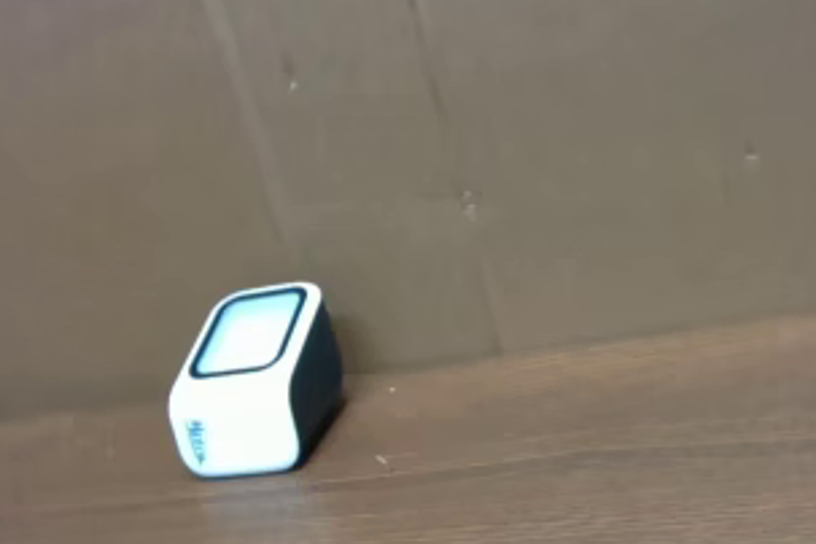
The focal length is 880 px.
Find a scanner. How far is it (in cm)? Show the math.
Position in the image: (257, 381)
Edge pixels: (170, 393), (341, 369)
Span in pixels = √((341 - 170)² + (393 - 369)²) = 173 px
Physical span ≈ 11.7 cm
Distance = focal length · physical span / span in pixels = 880 · 11.7 / 173 = 59.5 cm
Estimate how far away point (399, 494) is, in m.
0.51
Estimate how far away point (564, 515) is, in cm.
45.5
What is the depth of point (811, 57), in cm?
53.6
